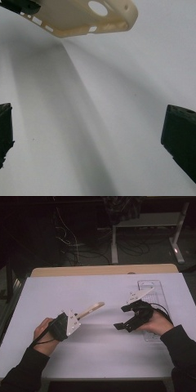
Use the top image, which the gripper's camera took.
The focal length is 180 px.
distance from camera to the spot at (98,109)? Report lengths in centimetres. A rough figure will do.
21 centimetres
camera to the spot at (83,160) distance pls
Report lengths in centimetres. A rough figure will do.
18 centimetres
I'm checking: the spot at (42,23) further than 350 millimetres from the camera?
no
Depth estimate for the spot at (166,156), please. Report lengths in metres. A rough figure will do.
0.18 metres
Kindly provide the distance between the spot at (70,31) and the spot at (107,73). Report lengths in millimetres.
74 millimetres
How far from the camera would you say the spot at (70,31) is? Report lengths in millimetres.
233 millimetres
